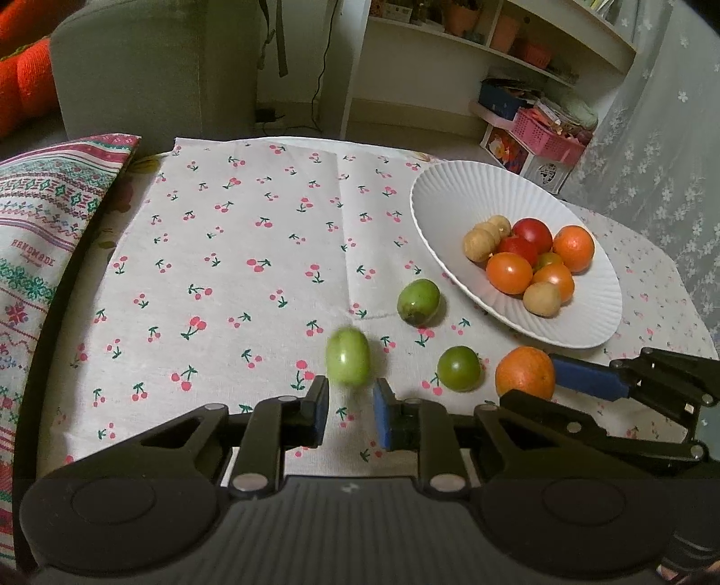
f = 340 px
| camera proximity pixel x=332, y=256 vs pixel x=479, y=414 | Pixel x=479, y=414 |
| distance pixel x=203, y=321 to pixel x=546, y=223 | 322mm |
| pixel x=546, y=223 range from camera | 291mm |
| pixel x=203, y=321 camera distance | 201mm |
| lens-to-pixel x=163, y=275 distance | 215mm |
